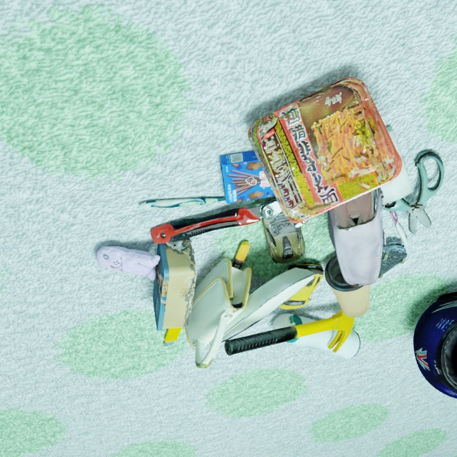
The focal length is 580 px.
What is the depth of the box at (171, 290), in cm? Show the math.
Edge pixels: (178, 240), (171, 328)
Physical size across the line of sight ≈ 15.8 cm
Size in the image = √((178 - 171)² + (328 - 240)²) = 88 px
Distance from the camera = focal length × physical size / size in the image = 580 × 15.8 / 88 = 104.1 cm
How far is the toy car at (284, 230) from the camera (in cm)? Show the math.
Edge pixels: (275, 201), (289, 263)
Physical size across the line of sight ≈ 11.5 cm
Size in the image = √((289 - 275)² + (263 - 201)²) = 64 px
Distance from the camera = focal length × physical size / size in the image = 580 × 11.5 / 64 = 104.2 cm
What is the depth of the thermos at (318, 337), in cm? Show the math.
Edge pixels: (273, 324), (359, 346)
Physical size across the line of sight ≈ 20.2 cm
Size in the image = √((359 - 273)² + (346 - 324)²) = 89 px
Distance from the camera = focal length × physical size / size in the image = 580 × 20.2 / 89 = 131.6 cm
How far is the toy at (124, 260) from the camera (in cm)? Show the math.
Edge pixels: (96, 252), (155, 267)
Physical size across the line of sight ≈ 10.5 cm
Size in the image = √((155 - 96)² + (267 - 252)²) = 61 px
Distance from the camera = focal length × physical size / size in the image = 580 × 10.5 / 61 = 99.8 cm
